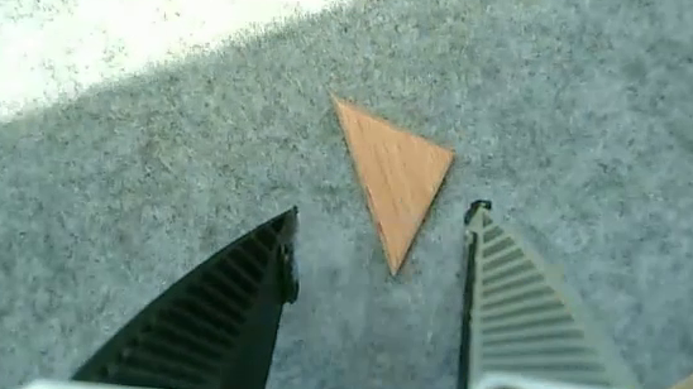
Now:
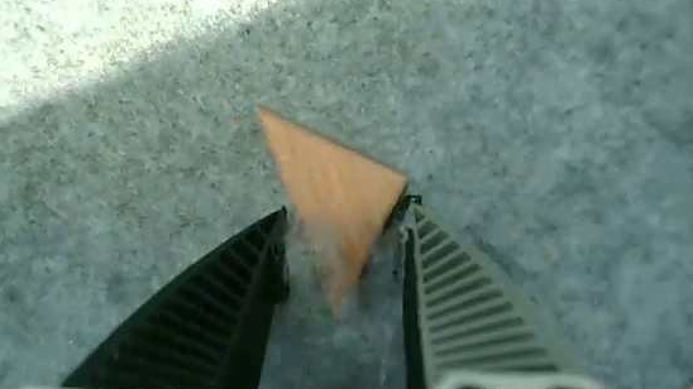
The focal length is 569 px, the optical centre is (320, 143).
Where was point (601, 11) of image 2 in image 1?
[635, 36]
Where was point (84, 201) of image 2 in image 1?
[193, 160]
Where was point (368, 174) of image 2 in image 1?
[433, 153]
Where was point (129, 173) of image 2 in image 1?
[234, 140]
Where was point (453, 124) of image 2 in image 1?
[507, 120]
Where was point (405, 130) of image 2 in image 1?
[466, 122]
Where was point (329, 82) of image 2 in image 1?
[407, 77]
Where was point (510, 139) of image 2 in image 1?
[554, 136]
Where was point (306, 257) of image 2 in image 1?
[371, 224]
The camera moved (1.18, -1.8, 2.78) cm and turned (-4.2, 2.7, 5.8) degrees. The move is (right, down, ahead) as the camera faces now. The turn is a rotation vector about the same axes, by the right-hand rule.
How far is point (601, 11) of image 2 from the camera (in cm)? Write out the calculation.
In image 1: (635, 36)
Lens distortion: small
Without the rotation = (635, 36) rotated by (4.2, -2.7, -5.8) degrees = (592, -35)
Parallax in y = -35 - 11 = -46 px
Pixels from centre = -35 - 143 = -178 px
Depth = (focal length * move down - pixels from centre * move ahead) / parallax = (569 * (-1.8) - (-178) * 2.78) / (-46) = (-1024.2 - (-494.84)) / (-46) = -529.36 / (-46) = 11.5 cm
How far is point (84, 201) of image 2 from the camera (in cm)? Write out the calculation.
In image 1: (193, 160)
Lens distortion: small
Without the rotation = (193, 160) rotated by (4.2, -2.7, -5.8) degrees = (165, 133)
Parallax in x = 165 - 84 = 81 px
Pixels from centre = 165 - 320 = -155 px
Depth = (focal length * move right - pixels from centre * move ahead) / parallax = (569 * 1.18 - (-155) * 2.78) / 81 = (671.42 - (-430.9)) / 81 = 1102.32 / 81 = 13.6 cm
